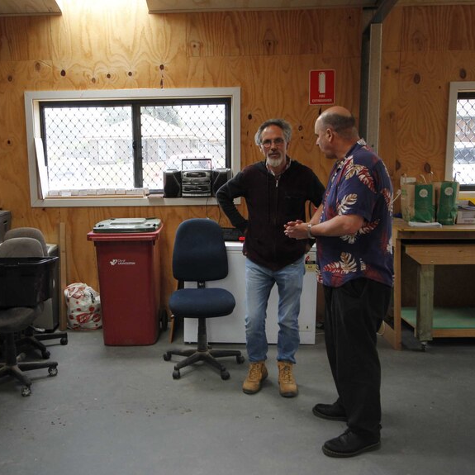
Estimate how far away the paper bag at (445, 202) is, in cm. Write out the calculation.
Edge pixels: (447, 180), (445, 225)
True size: about 32.0 cm
Apparent size = sqrt((447 - 445)^2 + (225 - 180)^2) = 45 px
Focal length: about 490 px
Distance = focal length * true size / apparent size = 490 * 32.0 / 45 = 348.4 cm
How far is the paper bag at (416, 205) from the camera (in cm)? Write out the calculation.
Edge pixels: (417, 182), (417, 222)
True size: about 28.5 cm
Apparent size = 222 - 182 = 40 px
Distance = focal length * true size / apparent size = 490 * 28.5 / 40 = 349.1 cm
